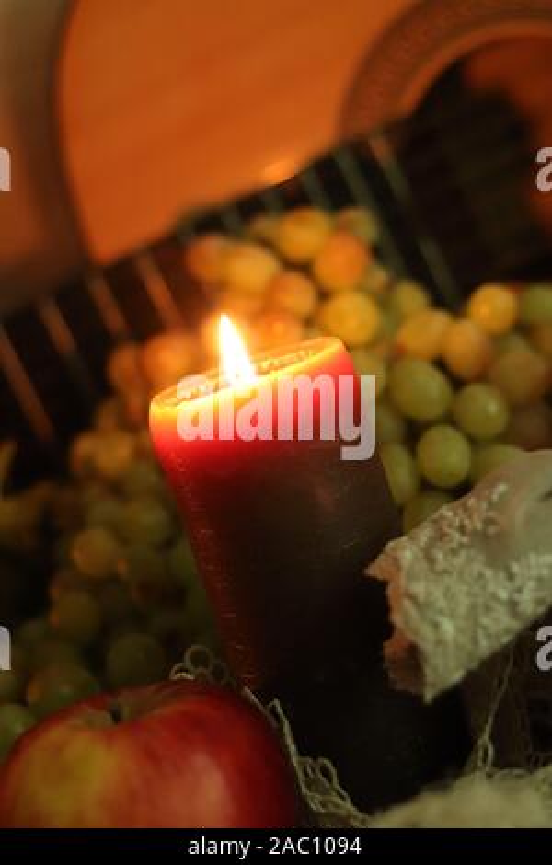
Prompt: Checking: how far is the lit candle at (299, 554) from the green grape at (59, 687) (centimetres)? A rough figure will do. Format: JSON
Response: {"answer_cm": 10}

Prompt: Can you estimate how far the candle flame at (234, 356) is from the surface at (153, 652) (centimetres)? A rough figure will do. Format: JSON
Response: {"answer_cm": 11}

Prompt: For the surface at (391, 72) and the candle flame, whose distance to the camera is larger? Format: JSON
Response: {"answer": "surface at (391, 72)"}

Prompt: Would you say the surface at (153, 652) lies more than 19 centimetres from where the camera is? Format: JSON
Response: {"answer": true}

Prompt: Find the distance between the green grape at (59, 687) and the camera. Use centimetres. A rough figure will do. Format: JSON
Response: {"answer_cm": 47}

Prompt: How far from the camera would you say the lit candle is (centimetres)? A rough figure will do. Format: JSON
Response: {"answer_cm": 40}

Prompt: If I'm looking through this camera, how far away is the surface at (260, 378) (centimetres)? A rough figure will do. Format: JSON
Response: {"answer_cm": 40}

